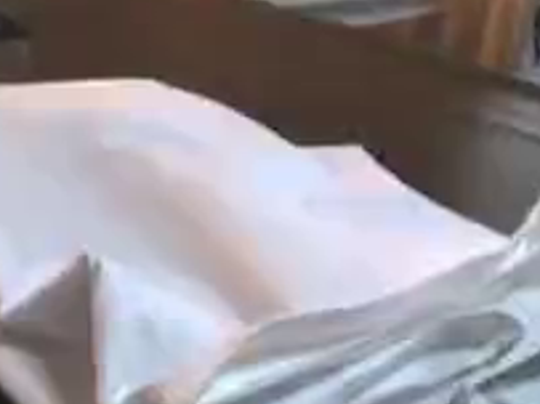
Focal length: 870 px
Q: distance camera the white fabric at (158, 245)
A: 31.2 cm.
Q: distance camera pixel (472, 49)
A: 129.7 cm.
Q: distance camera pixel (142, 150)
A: 35.6 cm.
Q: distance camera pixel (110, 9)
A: 74.3 cm.
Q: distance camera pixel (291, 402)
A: 22.5 cm.
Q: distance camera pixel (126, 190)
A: 33.7 cm.
